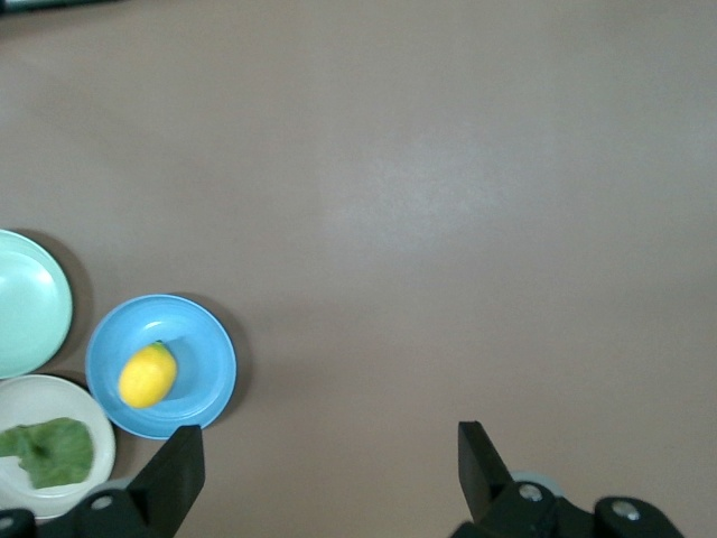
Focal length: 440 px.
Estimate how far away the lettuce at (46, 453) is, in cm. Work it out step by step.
Actual span ~ 9.2 cm
Opposite edges: (42, 422), (52, 486)
Apparent span = sqrt((52 - 42)**2 + (486 - 422)**2) = 65 px
Distance = focal length * actual span / apparent span = 440 * 9.2 / 65 = 62.3 cm
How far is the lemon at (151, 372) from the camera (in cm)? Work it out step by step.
Actual span ~ 8.0 cm
Opposite edges: (124, 400), (170, 354)
Apparent span = sqrt((170 - 124)**2 + (400 - 354)**2) = 65 px
Distance = focal length * actual span / apparent span = 440 * 8.0 / 65 = 54.2 cm
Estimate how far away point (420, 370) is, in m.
0.611
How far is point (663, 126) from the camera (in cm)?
59.2
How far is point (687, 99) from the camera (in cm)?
59.0
